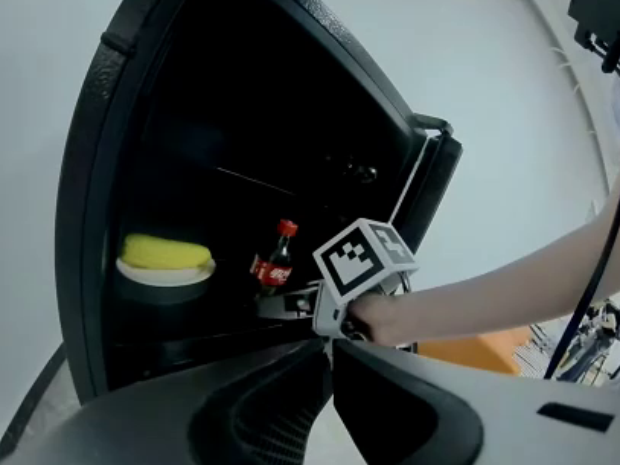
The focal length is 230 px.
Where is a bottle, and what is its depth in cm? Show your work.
Pixel: (273, 269)
Edge pixels: (259, 293), (293, 225)
Size in pixels = sqrt((293 - 259)**2 + (293 - 225)**2) = 76 px
Actual size ~ 11.8 cm
Distance = focal length * actual size / size in pixels = 230 * 11.8 / 76 = 35.7 cm
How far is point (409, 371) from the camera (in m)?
0.072
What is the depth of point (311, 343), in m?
0.101
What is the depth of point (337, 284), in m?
0.220
